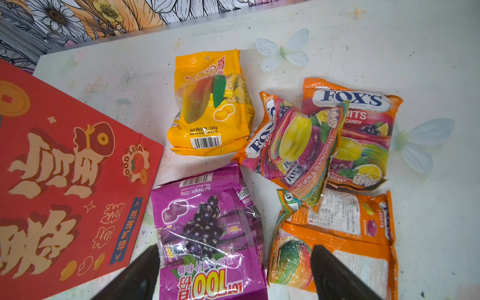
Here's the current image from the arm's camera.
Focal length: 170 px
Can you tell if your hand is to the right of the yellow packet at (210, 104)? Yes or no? Yes.
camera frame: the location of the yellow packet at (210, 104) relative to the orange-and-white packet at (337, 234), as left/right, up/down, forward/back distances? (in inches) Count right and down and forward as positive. -6, -6, 2
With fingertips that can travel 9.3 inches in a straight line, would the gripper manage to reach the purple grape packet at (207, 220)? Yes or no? Yes.
